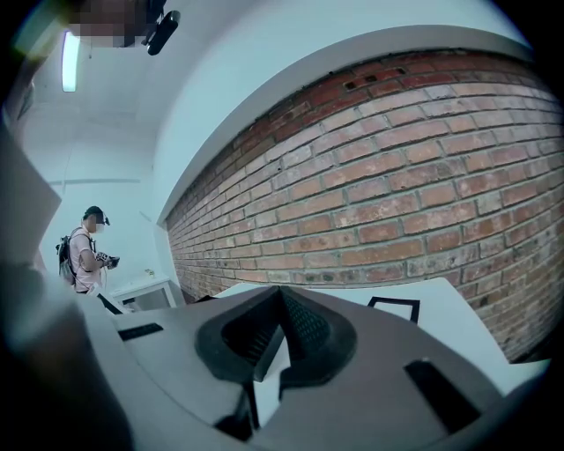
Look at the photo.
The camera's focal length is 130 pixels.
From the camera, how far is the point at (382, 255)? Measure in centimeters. 30.5 centimeters
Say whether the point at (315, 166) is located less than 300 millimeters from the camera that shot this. No
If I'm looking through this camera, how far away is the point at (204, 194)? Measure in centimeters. 77.5 centimeters
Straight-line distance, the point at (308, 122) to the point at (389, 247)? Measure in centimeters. 45.5 centimeters
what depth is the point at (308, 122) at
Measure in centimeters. 37.9 centimeters
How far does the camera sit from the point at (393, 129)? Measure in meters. 0.251 meters
